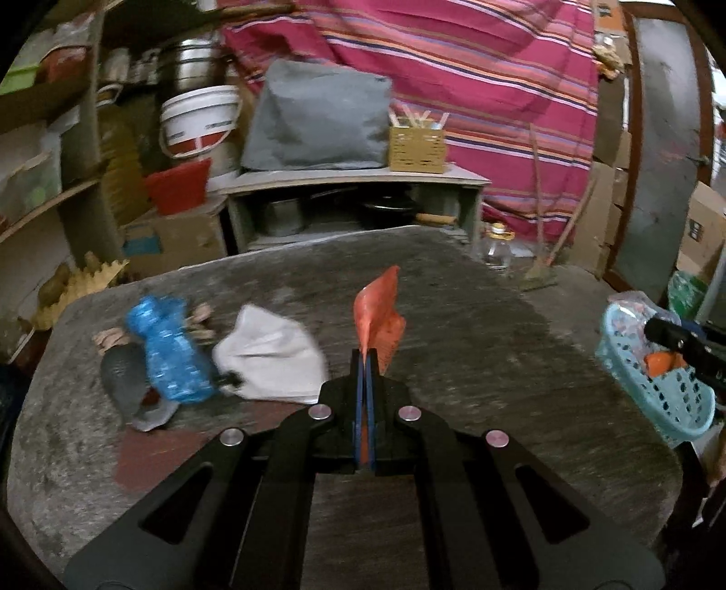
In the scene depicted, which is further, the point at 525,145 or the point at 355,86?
the point at 525,145

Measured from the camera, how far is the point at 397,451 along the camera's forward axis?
67 millimetres

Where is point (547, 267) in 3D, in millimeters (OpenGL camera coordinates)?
(986, 118, -1267)

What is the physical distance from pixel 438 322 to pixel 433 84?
1.057 m

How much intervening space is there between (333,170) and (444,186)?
351mm

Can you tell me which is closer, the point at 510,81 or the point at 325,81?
the point at 325,81

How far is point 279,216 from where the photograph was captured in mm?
839

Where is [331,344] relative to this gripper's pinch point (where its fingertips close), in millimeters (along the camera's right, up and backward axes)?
(-31, -19, -138)

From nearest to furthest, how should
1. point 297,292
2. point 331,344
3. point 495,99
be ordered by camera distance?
point 331,344
point 297,292
point 495,99

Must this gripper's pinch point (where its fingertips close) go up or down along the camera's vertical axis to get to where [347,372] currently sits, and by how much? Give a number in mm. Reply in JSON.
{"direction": "down", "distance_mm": 38}

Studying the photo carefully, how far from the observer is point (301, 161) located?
796 millimetres

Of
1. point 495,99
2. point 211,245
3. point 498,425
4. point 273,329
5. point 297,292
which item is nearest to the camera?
point 498,425

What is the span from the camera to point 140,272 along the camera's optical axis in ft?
2.099

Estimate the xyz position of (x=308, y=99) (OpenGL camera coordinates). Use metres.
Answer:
(-0.157, 0.546, -0.662)

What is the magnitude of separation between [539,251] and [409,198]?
913mm

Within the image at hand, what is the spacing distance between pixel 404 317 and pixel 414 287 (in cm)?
5.8

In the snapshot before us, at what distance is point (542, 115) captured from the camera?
3.211 ft

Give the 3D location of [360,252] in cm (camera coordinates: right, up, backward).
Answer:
(-0.5, 5.6, -42.1)

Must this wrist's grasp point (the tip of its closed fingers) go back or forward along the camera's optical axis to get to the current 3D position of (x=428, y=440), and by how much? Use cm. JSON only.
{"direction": "back", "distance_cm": 6.5}

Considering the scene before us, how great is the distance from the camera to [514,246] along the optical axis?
1.344 m

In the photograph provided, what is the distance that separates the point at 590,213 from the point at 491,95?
975 mm

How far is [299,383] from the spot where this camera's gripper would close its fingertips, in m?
0.086

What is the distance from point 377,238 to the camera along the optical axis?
456 millimetres

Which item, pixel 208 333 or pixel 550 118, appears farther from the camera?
pixel 550 118

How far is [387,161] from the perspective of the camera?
0.776m

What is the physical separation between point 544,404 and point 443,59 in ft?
4.022

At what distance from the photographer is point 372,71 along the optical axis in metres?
0.837
